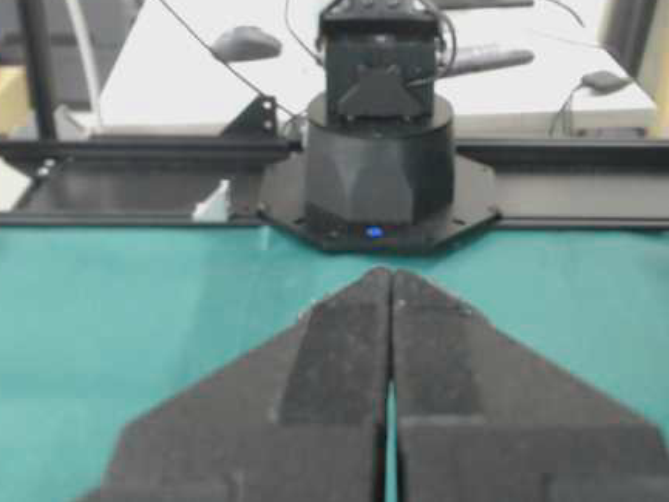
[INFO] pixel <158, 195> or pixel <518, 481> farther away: pixel <158, 195>
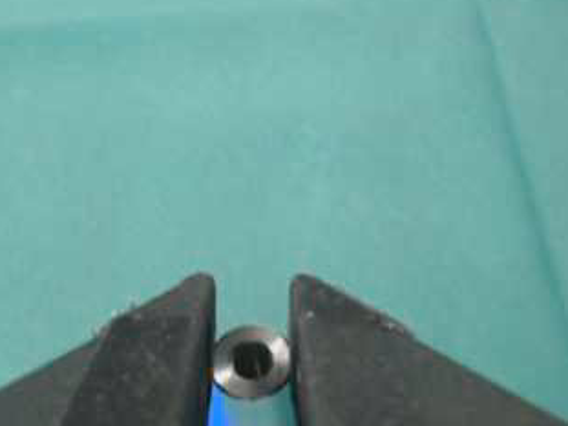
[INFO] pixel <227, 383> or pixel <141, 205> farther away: pixel <141, 205>
